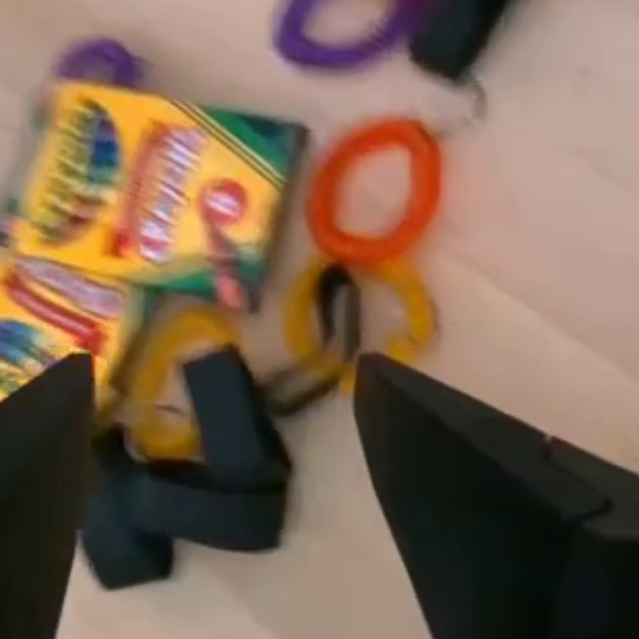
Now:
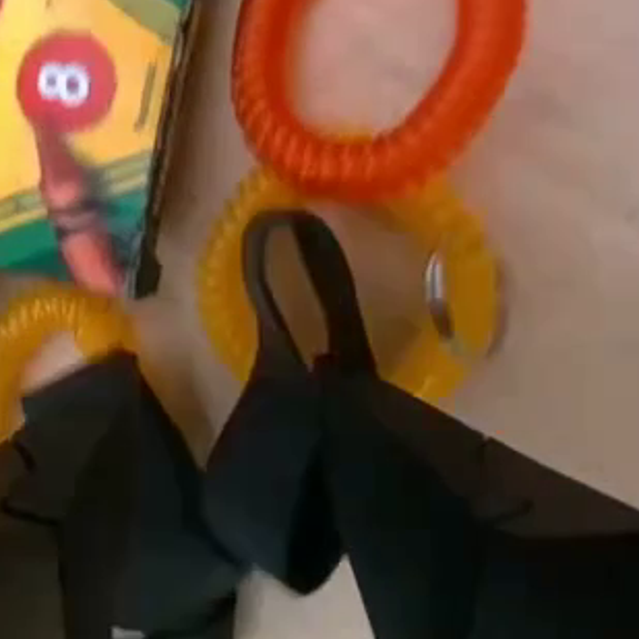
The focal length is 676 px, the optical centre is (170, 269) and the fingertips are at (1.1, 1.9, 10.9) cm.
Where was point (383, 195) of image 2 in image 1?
[376, 264]
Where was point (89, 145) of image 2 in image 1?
[233, 233]
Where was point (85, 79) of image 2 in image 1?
[233, 201]
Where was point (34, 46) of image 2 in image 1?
[208, 184]
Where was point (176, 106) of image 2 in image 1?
[279, 217]
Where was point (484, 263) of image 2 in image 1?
[424, 300]
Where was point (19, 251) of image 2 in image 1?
[191, 283]
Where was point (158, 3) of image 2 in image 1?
[271, 169]
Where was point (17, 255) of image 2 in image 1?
[189, 285]
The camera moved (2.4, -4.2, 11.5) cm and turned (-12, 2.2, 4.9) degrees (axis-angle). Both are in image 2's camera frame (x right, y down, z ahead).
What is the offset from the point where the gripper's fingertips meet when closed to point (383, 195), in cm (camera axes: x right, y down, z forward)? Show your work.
Match in image 1: (376, 264)
Lens distortion: small
Without the rotation = (376, 264) rotated by (12, -2.2, -4.9) degrees = (346, 104)
Parallax in y = 104 - 195 = -91 px
Pixels from centre = 104 - 269 = -165 px
Depth = (focal length · move down - pixels from centre · move ahead) / parallax = (676 · (-4.2) - (-165) · 11.5) / (-91) = (-2839.2 - (-1897.5)) / (-91) = -941.7 / (-91) = 10.3 cm
Right of the camera = (x - centre x) · depth / focal length = (383 - 170) · 10.3 / 676 = 3.2 cm
Down from the camera = (y - centre y) · depth / focal length = (195 - 269) · 10.3 / 676 = -1.1 cm
Offset = (right, down, depth) - fingertips = (3.2, -1.1, 10.3) - (1.1, 1.9, 10.9) = (2.1, -3.0, -0.6) cm
Between the fingers? no
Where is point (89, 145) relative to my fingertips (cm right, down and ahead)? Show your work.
Match in image 1: (233, 233)
Lens distortion: small
Without the rotation = (233, 233) rotated by (12, -2.2, -4.9) degrees = (199, 83)
Parallax in x = 199 - 89 = 110 px
Pixels from centre = 199 - 170 = 29 px
Depth = (focal length · move right - pixels from centre · move ahead) / parallax = (676 · 2.4 - 29 · 11.5) / 110 = (1622.4 - 333.5) / 110 = 1288.9 / 110 = 11.7 cm
Right of the camera = (x - centre x) · depth / focal length = (89 - 170) · 11.7 / 676 = -1.4 cm
Down from the camera = (y - centre y) · depth / focal length = (145 - 269) · 11.7 / 676 = -2.1 cm
Offset = (right, down, depth) - fingertips = (-1.4, -2.1, 11.7) - (1.1, 1.9, 10.9) = (-2.5, -4.0, 0.8) cm
Between the fingers? no
